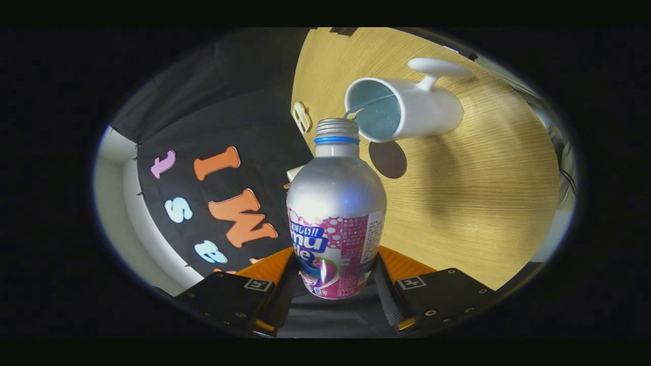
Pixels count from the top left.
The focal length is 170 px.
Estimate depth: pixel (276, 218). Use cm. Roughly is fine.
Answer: I'd say 73 cm.
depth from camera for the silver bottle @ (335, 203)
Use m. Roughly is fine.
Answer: I'd estimate 0.08 m.
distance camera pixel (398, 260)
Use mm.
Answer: About 101 mm from the camera.
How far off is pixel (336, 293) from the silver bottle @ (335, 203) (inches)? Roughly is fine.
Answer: Estimated: 4 in.
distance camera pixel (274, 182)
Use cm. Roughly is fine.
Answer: Estimated at 70 cm.
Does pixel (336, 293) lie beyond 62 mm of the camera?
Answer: Yes.
